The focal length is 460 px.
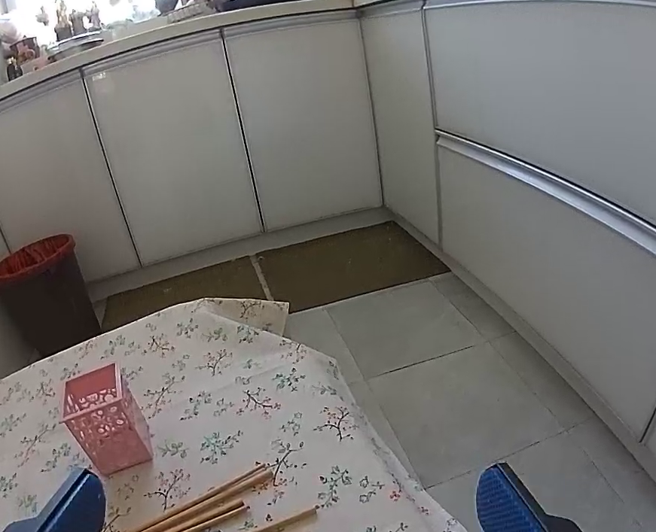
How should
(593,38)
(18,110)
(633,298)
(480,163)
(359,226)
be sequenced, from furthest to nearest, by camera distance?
(359,226) → (18,110) → (480,163) → (633,298) → (593,38)

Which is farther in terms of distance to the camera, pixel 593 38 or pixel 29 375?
pixel 29 375

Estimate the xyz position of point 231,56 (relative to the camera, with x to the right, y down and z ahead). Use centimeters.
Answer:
(-25.8, -60.7, 120.7)

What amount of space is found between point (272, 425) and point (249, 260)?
1.025 meters

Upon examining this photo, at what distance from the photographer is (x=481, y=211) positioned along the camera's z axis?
3.186ft

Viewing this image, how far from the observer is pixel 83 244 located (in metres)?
1.301

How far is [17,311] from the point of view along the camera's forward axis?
3.438ft

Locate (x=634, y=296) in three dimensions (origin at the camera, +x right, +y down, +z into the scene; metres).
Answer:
(0.452, 0.025, 0.575)

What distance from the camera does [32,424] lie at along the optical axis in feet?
1.771

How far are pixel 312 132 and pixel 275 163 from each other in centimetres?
14.8

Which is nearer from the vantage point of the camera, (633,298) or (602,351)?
(633,298)

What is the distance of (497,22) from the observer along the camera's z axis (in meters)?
0.708

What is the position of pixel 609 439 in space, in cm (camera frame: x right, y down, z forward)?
(53.1, 29.3, 70.0)

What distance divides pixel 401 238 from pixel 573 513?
103.7cm

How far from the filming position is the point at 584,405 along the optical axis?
78.2cm

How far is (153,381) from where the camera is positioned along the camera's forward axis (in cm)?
60.3

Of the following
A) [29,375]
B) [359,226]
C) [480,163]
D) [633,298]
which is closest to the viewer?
[633,298]

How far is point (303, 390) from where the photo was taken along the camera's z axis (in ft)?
1.812

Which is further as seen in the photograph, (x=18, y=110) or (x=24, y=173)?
(x=24, y=173)

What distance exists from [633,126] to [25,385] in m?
0.982

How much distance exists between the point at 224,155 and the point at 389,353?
755 mm

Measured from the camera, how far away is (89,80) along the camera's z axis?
1.108 metres

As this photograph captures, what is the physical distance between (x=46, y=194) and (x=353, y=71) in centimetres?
98.4
